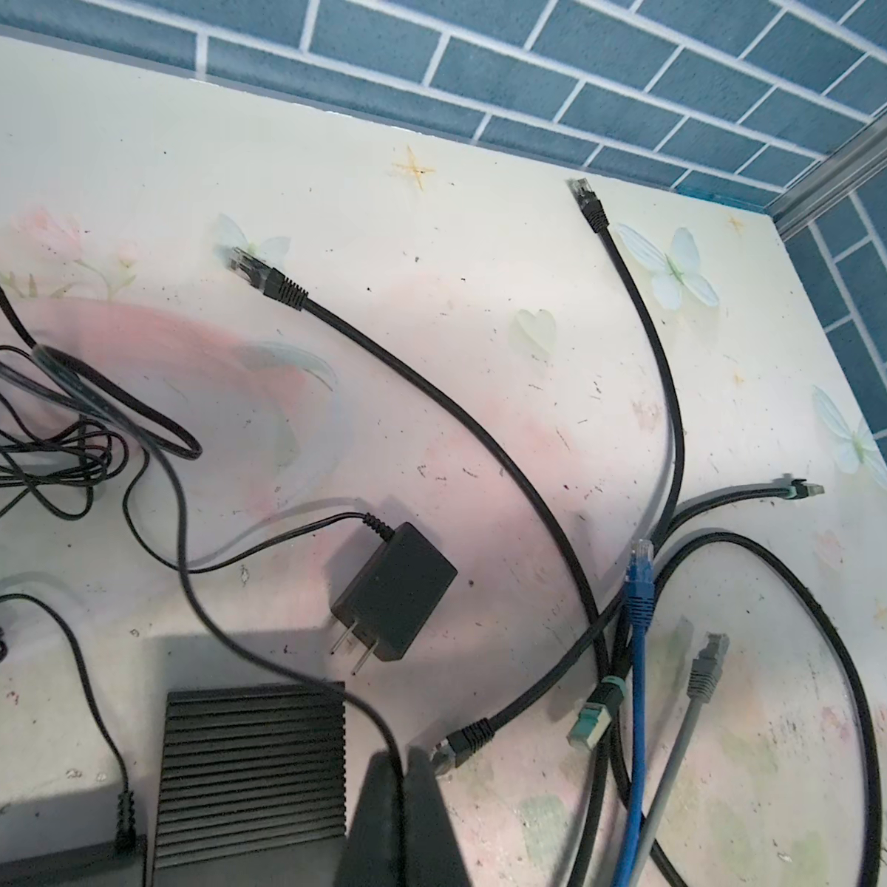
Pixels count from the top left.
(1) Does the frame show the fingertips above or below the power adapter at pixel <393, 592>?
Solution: Below.
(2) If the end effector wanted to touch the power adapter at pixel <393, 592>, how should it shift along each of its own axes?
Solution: Right: 0.1cm; down: 5.3cm; forward: 11.8cm.
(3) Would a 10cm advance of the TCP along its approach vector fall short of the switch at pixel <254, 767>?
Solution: Nope.
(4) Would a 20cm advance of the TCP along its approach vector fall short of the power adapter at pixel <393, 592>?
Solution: Nope.
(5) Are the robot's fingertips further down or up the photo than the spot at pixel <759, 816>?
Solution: Up.
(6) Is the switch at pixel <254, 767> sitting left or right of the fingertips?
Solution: Left.
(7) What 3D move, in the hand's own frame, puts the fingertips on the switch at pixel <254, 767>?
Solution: Left: 5.0cm; down: 7.9cm; forward: 5.8cm.
